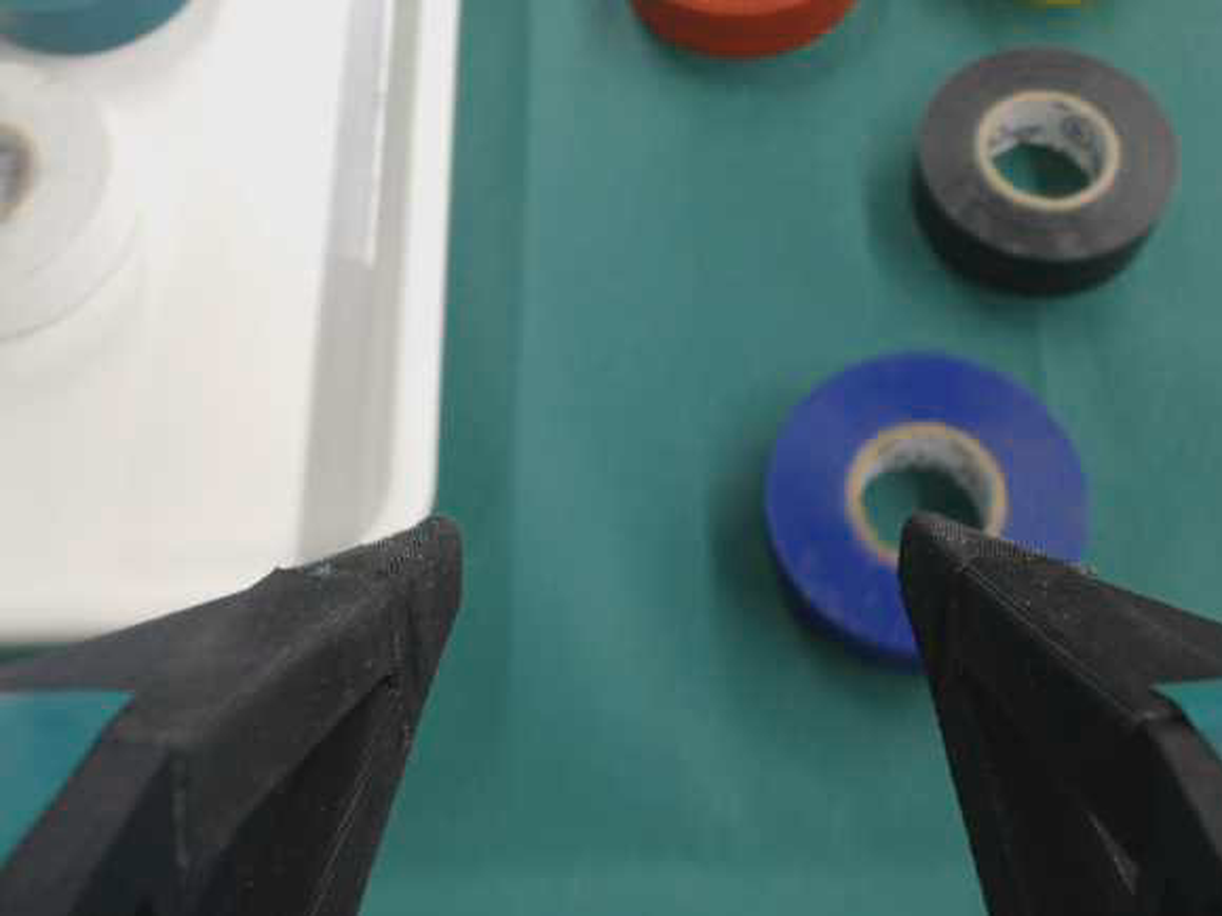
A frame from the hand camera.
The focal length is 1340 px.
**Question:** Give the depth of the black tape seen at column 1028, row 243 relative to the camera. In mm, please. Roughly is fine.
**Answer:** 336mm

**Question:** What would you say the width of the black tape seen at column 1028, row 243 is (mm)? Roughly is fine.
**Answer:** 64mm

